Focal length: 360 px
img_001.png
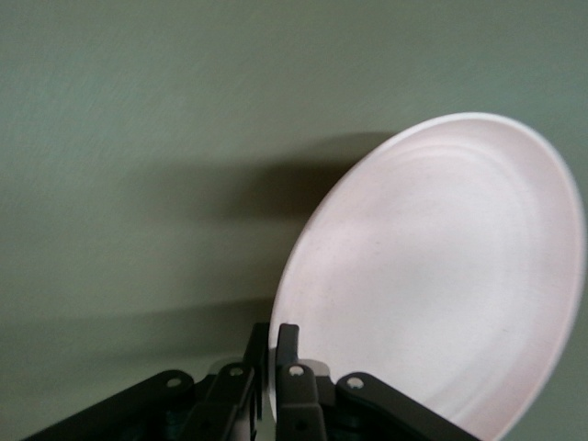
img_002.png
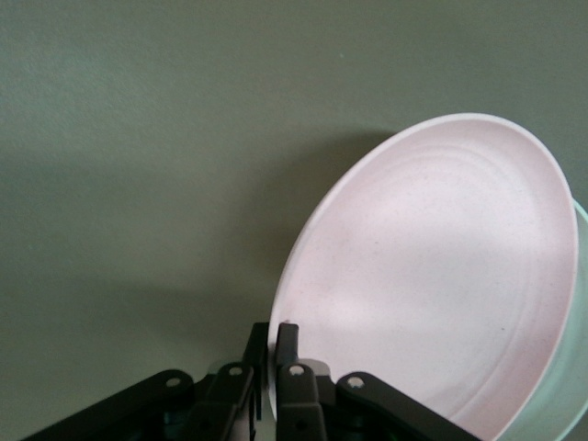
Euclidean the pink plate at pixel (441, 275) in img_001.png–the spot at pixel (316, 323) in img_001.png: 70 mm
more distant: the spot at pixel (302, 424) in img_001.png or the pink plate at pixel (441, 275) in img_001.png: The pink plate at pixel (441, 275) in img_001.png
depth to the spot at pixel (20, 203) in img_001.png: 163 mm
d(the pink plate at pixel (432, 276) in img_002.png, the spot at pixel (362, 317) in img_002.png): 43 mm
